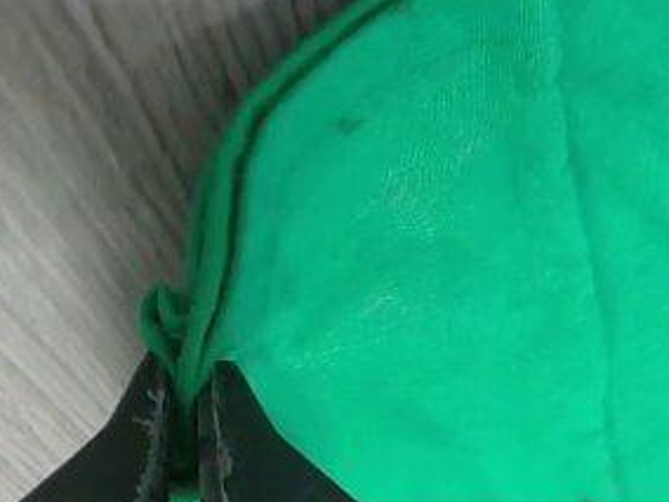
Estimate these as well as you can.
Say the depth of the spot at pixel column 425, row 64. Use cm. Roughly is fine. Answer: 16 centimetres
From the spot at pixel column 97, row 380, how far is the spot at pixel column 425, row 64? Use cm. Roughly is fine. Answer: 10 centimetres
In this picture, how far from the camera is the spot at pixel column 97, row 380? Use cm. Roughly is fine. Answer: 20 centimetres
What's the distance to the spot at pixel column 10, row 220 from the camera position? Use cm. Roughly is fine. Answer: 16 centimetres
camera to the spot at pixel column 524, row 55 distance pls
Use cm. Roughly is fine. Answer: 17 centimetres
need distance the spot at pixel column 613, row 272 to the spot at pixel column 283, row 38
Use cm. Roughly is fine. Answer: 12 centimetres
Estimate the camera's range to the spot at pixel column 213, row 222. Use cm. Roughly is fine. Answer: 17 centimetres
